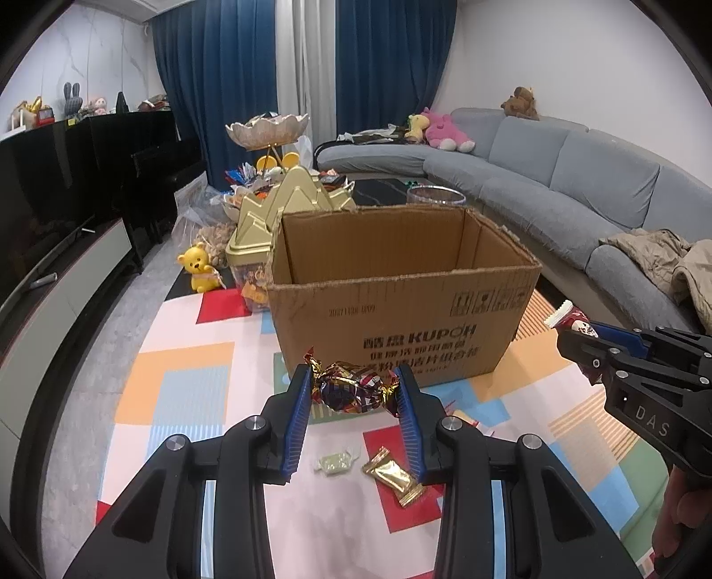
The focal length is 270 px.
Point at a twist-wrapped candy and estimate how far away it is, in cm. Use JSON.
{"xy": [352, 389], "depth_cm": 10.3}
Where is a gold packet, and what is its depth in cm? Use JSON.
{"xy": [382, 467], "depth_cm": 20.7}
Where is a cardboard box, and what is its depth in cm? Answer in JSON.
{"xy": [431, 288], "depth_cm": 19.1}
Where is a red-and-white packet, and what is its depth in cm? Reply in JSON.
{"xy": [567, 318], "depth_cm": 13.9}
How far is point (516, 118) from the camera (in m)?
1.444
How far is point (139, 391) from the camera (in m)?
0.269
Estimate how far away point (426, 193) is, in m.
0.437
